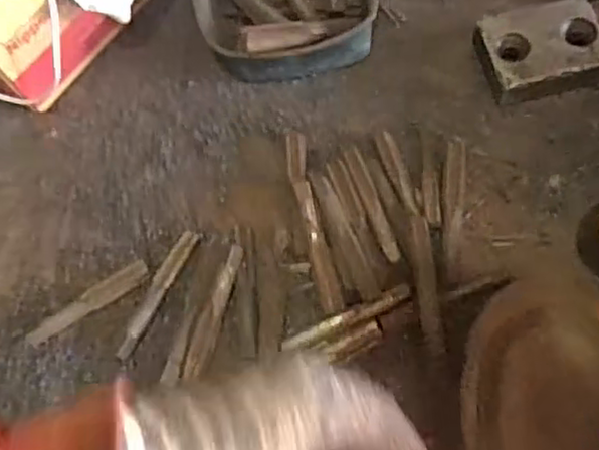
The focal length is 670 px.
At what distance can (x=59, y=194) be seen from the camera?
59.2 cm

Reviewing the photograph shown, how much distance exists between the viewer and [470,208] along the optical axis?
525 millimetres

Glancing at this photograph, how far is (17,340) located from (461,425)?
0.342 m

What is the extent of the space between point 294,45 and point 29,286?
284mm

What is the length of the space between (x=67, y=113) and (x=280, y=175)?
0.202 meters

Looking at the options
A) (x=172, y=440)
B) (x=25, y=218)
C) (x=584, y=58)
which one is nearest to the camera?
(x=172, y=440)

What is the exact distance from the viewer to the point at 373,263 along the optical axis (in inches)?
19.95

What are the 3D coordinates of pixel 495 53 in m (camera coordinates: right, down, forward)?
(0.164, -0.143, 0.545)

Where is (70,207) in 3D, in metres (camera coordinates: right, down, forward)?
(-0.186, -0.014, 0.587)

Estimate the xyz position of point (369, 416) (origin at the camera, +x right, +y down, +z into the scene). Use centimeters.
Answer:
(3.3, 9.0, 31.1)

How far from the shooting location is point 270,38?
21.26 inches

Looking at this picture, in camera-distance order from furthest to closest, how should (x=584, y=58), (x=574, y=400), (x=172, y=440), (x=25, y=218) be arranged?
(x=25, y=218), (x=584, y=58), (x=574, y=400), (x=172, y=440)

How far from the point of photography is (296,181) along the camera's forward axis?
53.8 cm

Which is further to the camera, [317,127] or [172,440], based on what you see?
[317,127]

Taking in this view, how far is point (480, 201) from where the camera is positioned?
526 mm

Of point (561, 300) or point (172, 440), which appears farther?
point (561, 300)

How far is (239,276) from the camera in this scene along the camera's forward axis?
1.709ft

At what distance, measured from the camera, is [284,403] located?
0.288 m

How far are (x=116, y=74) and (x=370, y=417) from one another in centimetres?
43.6

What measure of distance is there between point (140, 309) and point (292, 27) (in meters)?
0.251

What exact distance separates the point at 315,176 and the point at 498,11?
0.752 feet

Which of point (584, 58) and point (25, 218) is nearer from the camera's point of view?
point (584, 58)

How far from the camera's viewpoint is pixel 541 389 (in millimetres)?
454
